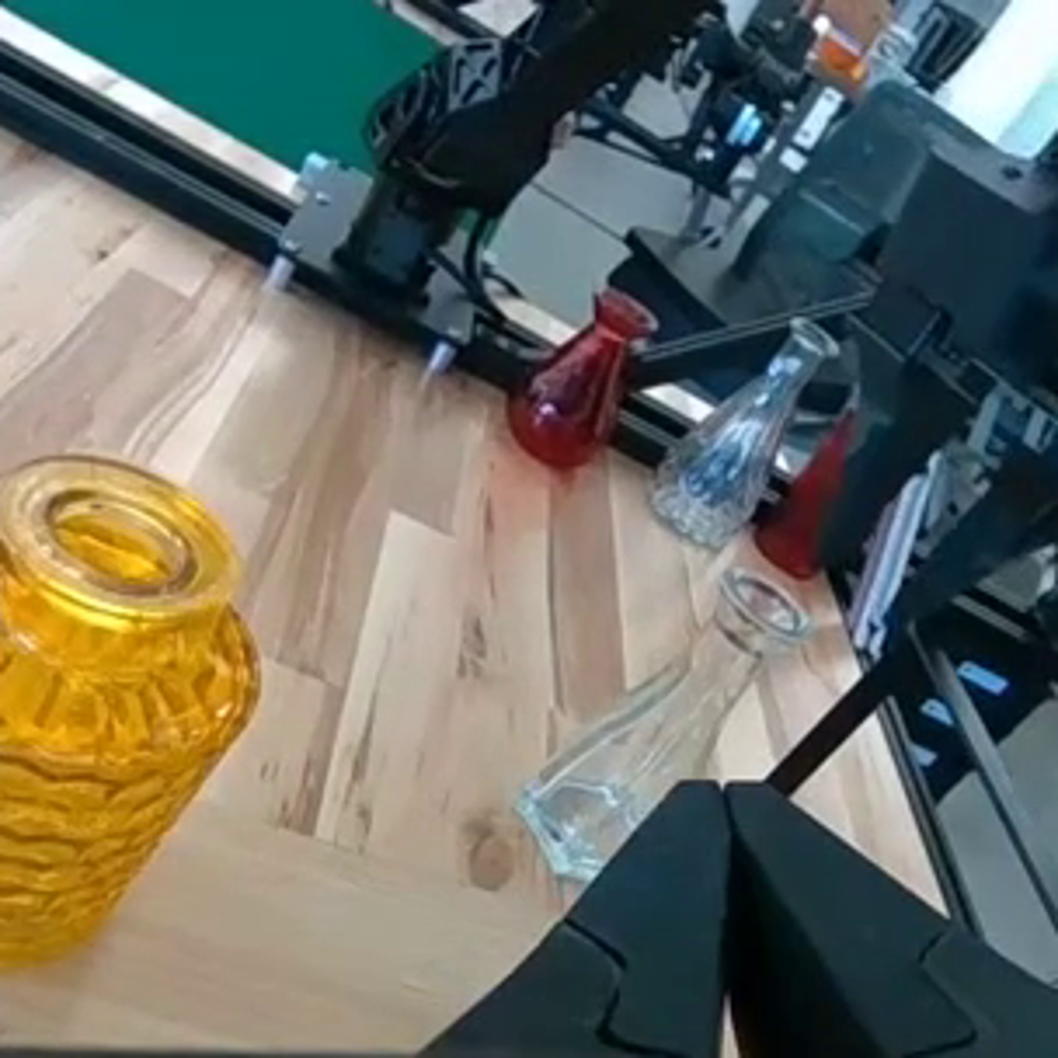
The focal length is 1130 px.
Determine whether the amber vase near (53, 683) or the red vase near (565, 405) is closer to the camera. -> The amber vase.
